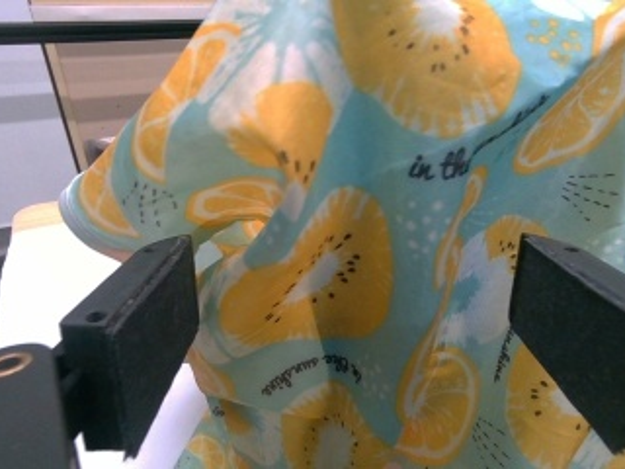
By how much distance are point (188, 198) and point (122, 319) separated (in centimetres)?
3.6

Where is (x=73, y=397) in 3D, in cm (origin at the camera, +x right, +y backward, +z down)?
(-3.5, -6.1, 2.4)

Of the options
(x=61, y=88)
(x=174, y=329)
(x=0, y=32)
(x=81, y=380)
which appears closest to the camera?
(x=81, y=380)

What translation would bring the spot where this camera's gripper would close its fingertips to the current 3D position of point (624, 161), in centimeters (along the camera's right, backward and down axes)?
(8.5, -1.4, -3.0)

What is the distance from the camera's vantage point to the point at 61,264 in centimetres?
39.3

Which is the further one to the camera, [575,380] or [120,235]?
[120,235]

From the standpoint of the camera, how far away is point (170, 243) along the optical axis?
91mm

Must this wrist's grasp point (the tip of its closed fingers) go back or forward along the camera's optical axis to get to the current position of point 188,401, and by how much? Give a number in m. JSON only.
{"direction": "forward", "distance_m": 0.167}

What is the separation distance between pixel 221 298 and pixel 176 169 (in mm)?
30

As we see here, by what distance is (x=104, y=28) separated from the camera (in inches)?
38.08

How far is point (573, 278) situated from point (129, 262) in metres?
0.084

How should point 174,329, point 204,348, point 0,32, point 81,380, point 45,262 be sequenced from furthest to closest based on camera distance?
1. point 0,32
2. point 45,262
3. point 204,348
4. point 174,329
5. point 81,380

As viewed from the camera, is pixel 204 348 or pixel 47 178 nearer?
pixel 204 348

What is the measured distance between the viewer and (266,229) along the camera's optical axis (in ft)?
0.302

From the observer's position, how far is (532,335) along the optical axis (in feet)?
0.305

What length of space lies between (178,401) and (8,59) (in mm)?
1281

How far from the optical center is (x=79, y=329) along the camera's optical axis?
61 millimetres

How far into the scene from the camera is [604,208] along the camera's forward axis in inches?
4.93

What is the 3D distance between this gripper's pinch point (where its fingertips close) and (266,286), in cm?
2.9

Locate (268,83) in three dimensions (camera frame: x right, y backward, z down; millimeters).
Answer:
(-8, -82, -29)

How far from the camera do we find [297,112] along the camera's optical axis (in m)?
0.096

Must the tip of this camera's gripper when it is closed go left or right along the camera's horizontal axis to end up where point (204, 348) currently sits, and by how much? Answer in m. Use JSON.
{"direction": "left", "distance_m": 0.036}

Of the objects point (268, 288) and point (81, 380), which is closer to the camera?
point (81, 380)

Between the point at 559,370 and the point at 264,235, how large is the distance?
66 mm

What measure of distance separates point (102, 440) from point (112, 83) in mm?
1486

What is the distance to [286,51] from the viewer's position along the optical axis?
0.267 ft

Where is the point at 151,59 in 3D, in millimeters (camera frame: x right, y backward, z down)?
(-513, -1343, -557)
